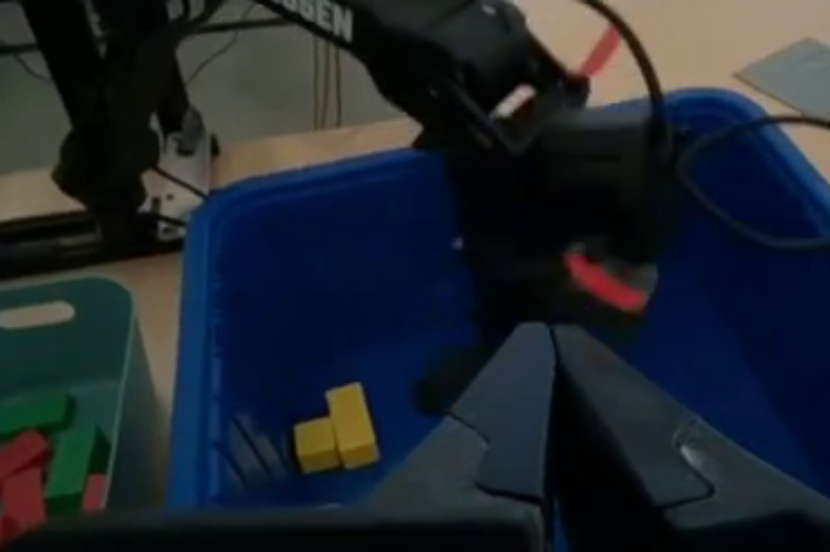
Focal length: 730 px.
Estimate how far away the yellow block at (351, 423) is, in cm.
58.6
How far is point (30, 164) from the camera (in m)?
2.019
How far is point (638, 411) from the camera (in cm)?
7.7
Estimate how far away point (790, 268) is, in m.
0.542
